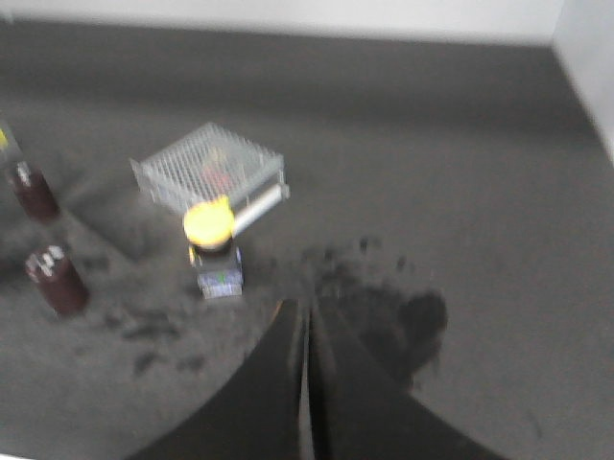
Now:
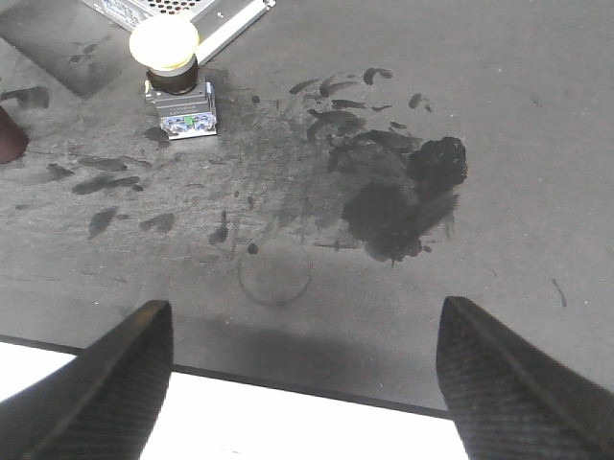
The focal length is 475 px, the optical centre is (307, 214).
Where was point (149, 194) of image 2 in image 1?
[184, 339]
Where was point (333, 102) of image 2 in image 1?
[335, 264]
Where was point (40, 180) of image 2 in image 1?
[97, 329]
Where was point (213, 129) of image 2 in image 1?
[239, 287]
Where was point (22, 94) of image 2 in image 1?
[89, 263]
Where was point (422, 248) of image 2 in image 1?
[414, 384]
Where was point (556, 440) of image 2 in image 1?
on the gripper
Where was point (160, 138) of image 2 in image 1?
[197, 295]
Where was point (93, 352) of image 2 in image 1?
on the gripper
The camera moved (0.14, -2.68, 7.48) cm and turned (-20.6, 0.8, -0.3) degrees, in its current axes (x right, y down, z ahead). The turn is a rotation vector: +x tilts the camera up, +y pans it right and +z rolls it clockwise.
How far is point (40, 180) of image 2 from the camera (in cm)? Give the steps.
Same point in image 1: (97, 329)
Lens distortion: small
Corrected for the turn = (97, 329) rotated by (20.6, -0.8, 0.3) degrees = (93, 155)
Parallax in x = 93 - 40 = 53 px
Pixels from centre = 93 - 307 = -214 px
Depth = (focal length · move right - pixels from centre · move ahead) / parallax = (475 · 0.14 - (-214) · 7.48) / 53 = (66.5 - (-1600.72)) / 53 = 1667.22 / 53 = 31.5 cm
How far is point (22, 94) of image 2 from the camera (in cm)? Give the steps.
Same point in image 1: (89, 263)
Lens distortion: small
Corrected for the turn = (89, 263) rotated by (20.6, -0.8, 0.3) degrees = (75, 88)
Parallax in x = 75 - 22 = 53 px
Pixels from centre = 75 - 307 = -232 px
Depth = (focal length · move right - pixels from centre · move ahead) / parallax = (475 · 0.14 - (-232) · 7.48) / 53 = (66.5 - (-1735.36)) / 53 = 1801.86 / 53 = 34.0 cm
